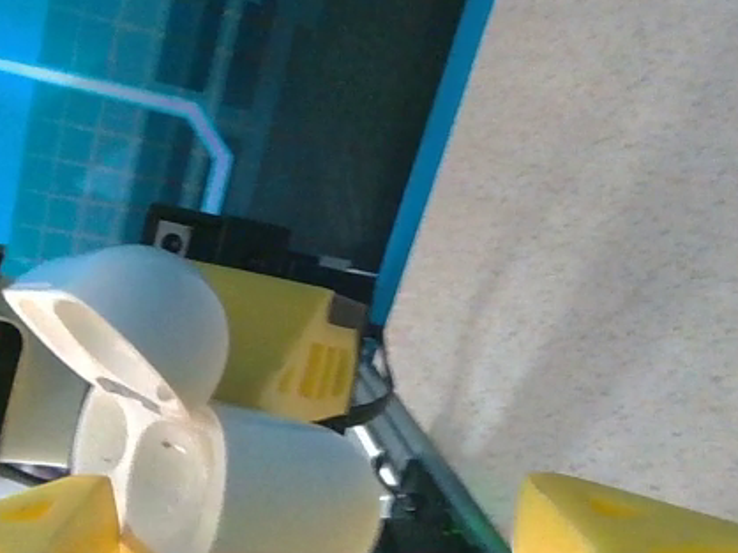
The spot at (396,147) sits 79 centimeters from the camera.
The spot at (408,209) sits 80 centimeters from the camera.
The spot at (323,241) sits 80 centimeters from the camera.
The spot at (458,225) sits 68 centimeters from the camera.
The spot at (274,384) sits 12 centimeters from the camera.
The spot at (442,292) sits 68 centimeters from the camera.
